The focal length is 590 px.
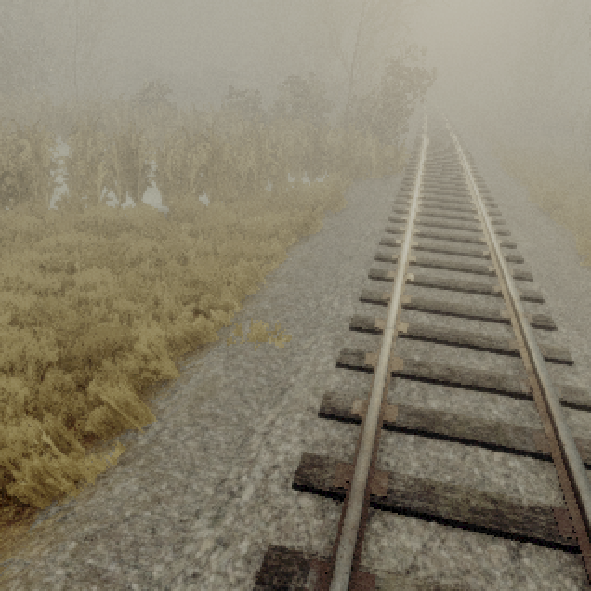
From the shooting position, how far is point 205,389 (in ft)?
19.3

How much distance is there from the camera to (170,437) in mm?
5033

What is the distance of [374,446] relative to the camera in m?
4.74

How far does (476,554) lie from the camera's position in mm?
3835

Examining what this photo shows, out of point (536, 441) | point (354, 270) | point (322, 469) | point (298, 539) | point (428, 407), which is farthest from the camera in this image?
point (354, 270)

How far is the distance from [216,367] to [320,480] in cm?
238

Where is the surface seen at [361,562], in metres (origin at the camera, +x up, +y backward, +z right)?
(-1.68, -3.68, 0.41)

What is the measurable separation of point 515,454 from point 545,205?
13.0 metres

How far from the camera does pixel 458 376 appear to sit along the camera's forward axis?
20.1 ft

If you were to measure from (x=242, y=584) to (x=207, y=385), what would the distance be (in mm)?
2714

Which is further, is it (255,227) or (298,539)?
(255,227)

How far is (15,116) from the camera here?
25.5 metres

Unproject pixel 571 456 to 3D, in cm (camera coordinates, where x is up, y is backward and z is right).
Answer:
(-124, -460, 210)

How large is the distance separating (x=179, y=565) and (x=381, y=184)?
51.9ft

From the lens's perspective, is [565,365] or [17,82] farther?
[17,82]

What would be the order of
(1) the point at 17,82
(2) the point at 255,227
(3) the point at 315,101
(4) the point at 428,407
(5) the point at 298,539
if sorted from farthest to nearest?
(1) the point at 17,82 → (3) the point at 315,101 → (2) the point at 255,227 → (4) the point at 428,407 → (5) the point at 298,539

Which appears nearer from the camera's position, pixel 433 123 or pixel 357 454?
pixel 357 454

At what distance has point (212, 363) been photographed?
6.52 m

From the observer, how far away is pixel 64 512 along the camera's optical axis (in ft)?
14.0

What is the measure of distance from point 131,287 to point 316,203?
798 centimetres

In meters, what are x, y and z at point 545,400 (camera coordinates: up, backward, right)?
(-0.97, -5.51, 2.27)

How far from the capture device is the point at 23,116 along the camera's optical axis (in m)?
27.5

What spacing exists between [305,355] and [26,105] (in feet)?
86.0
